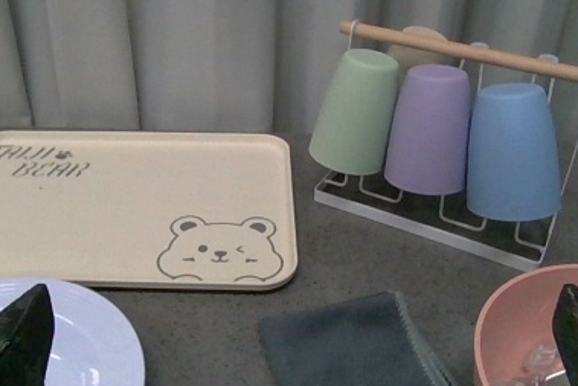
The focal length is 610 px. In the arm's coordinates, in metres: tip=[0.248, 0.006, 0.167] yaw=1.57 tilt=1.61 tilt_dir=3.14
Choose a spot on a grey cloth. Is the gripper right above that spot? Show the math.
Grey cloth: pixel (356, 368)
Going straight down, the gripper lands: below the picture
Error right in the picture ~ 0.072 m
Error up in the picture ~ 0.252 m
Picture right, in the arm's axes = (cos(yaw), sin(yaw)) = (cos(1.57), sin(1.57)) = (0.001, 1.000)
Picture up, in the arm's axes = (-sin(yaw), cos(yaw)) = (-1.000, 0.001)
Move = error right * picture right + error up * picture up = 0.072 * (0.001, 1.000) + 0.252 * (-1.000, 0.001) = (-0.252, 0.072) m
Goal = tip + move = (0.248, 0.006) + (-0.252, 0.072) = (-0.004, 0.078) m
Length of the move = sqrt((-0.252)**2 + 0.072**2) = 0.262 m
Lined up (within 0.02 m)? 0.262 >= 0.02, so no
